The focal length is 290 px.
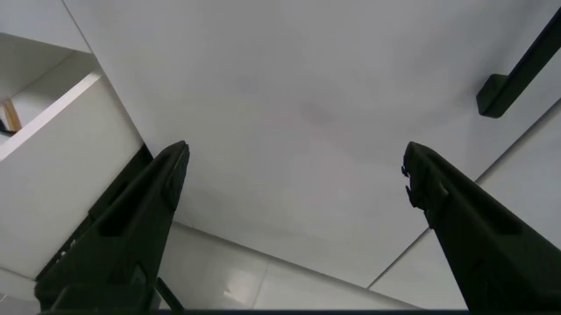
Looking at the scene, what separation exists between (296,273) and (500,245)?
62.8cm

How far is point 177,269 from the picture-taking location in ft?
2.177

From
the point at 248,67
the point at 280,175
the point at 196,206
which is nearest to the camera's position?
the point at 248,67

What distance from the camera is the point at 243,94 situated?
27.1 cm

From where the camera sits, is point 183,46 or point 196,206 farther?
point 196,206

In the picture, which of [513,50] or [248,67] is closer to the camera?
[513,50]

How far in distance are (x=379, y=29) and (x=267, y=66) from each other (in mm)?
91

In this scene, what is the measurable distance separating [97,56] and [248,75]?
0.571 feet

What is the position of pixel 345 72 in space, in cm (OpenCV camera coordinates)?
(5.1, -6.6, 21.9)

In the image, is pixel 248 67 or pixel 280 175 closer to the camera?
pixel 248 67

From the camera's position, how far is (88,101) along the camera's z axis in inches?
12.80

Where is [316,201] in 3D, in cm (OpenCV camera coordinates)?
(5.0, 5.9, 38.2)

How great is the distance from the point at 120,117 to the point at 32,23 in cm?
12.9

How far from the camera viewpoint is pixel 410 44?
0.188 meters

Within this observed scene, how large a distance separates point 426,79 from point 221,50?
0.162 m

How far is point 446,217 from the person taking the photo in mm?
94

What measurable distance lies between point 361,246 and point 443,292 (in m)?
0.174

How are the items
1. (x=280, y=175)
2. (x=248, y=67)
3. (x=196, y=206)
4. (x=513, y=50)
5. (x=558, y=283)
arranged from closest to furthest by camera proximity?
(x=558, y=283), (x=513, y=50), (x=248, y=67), (x=280, y=175), (x=196, y=206)

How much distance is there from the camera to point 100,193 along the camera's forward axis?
38.2 cm

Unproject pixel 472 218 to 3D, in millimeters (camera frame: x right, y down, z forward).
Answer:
(56, 18, 81)

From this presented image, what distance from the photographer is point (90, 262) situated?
0.066 meters

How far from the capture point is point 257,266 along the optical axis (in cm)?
66.3

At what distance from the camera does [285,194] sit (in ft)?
1.293
